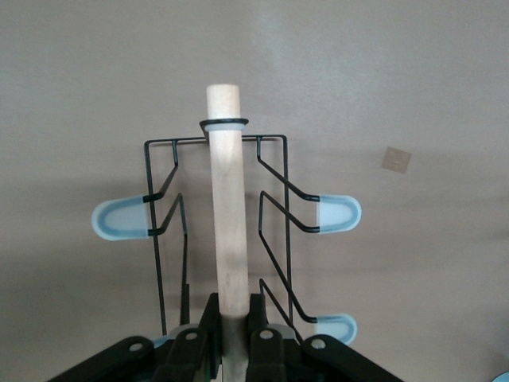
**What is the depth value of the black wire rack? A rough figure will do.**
14 in

